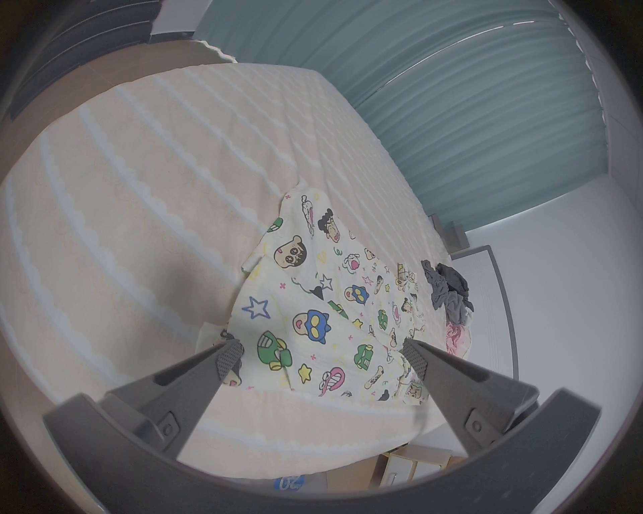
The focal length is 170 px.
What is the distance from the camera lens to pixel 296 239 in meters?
0.24

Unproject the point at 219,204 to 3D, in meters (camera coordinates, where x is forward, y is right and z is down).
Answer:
(0.194, -0.128, -0.066)

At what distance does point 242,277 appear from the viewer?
0.626ft

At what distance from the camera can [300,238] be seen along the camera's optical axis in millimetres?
237

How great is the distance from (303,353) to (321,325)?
1.77 inches

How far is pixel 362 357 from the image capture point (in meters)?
0.26

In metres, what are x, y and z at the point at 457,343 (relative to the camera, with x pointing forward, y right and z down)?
(0.735, 0.751, 0.475)

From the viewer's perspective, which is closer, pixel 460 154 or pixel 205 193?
pixel 205 193

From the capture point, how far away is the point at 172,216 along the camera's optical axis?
0.496 feet

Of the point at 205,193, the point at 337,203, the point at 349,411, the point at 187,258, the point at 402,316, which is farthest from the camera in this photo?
the point at 402,316

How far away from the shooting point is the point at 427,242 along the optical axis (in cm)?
94.8

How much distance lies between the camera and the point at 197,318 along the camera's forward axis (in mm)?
145

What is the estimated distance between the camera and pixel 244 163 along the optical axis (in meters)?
0.24

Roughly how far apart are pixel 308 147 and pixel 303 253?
0.29 metres

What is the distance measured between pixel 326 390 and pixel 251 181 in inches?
12.48

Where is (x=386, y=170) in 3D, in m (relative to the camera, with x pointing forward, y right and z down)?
(0.812, 0.340, -0.452)

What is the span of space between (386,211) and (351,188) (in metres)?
0.22

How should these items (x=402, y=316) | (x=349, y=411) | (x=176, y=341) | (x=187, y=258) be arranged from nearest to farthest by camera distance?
(x=176, y=341) → (x=187, y=258) → (x=349, y=411) → (x=402, y=316)

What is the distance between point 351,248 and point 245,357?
0.27m

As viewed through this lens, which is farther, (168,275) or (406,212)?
(406,212)

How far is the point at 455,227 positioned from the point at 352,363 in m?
2.09

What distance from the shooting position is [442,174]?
1.25 m

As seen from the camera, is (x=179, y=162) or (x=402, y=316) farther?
(x=402, y=316)
